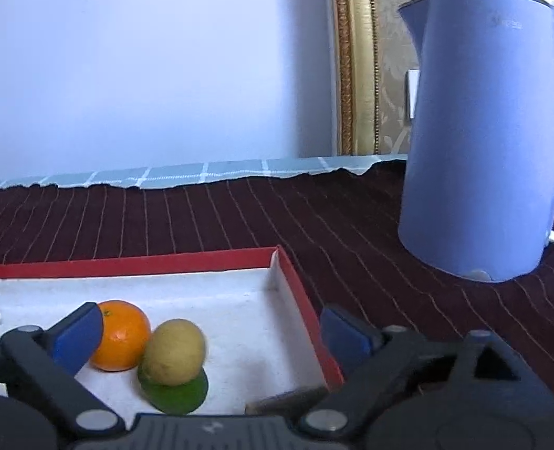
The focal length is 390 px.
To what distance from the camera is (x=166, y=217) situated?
15.89 inches

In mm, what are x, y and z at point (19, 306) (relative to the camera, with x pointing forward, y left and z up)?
(242, 189, -64)

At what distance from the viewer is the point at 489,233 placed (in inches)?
10.77

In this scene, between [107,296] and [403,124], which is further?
[403,124]

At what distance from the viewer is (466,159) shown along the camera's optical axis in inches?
10.62

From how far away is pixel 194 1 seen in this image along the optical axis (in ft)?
2.28

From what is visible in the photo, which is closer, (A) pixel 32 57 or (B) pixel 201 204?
(B) pixel 201 204

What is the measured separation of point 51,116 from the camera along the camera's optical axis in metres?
0.79

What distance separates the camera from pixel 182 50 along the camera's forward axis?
0.74 metres

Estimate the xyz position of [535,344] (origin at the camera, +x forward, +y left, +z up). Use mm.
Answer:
(208, -174, -78)

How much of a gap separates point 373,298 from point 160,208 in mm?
261

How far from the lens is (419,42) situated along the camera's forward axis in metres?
0.29

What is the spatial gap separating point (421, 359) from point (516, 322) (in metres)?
0.20

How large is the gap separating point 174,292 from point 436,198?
0.21 metres

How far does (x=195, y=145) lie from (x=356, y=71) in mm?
380

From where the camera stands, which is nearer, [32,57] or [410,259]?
[410,259]

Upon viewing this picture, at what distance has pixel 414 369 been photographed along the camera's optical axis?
82 mm

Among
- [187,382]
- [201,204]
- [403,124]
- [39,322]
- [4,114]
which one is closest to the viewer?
[187,382]

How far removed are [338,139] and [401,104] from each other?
0.14 m

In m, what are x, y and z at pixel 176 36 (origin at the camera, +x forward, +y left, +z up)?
(0.724, 0.198, 0.391)

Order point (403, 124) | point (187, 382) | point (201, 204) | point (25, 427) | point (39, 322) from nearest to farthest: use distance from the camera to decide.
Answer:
point (25, 427)
point (187, 382)
point (39, 322)
point (201, 204)
point (403, 124)

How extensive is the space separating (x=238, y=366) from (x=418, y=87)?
0.26 metres

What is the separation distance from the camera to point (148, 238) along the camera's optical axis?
1.180 feet
